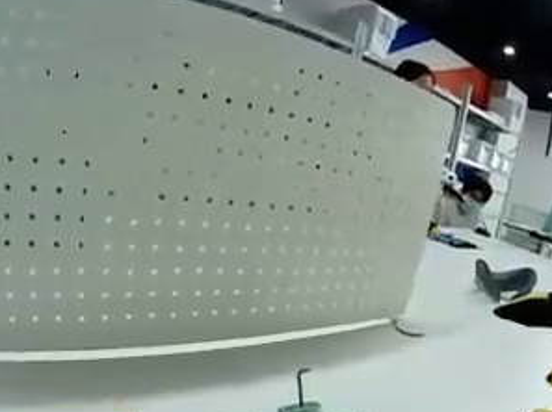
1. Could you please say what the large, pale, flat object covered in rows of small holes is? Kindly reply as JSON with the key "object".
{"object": "perforated panel"}
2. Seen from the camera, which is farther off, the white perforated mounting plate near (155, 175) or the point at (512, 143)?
the point at (512, 143)
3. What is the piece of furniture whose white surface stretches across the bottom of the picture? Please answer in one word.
Table
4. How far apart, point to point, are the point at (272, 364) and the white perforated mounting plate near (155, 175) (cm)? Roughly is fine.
25cm
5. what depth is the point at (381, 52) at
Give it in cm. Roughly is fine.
289cm
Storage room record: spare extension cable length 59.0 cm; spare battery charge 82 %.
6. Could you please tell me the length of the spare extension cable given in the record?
The spare extension cable is listed as 59.0 cm long.
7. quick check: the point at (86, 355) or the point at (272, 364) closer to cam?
the point at (86, 355)
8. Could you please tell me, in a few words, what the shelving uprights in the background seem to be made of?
Metal, by the look of it
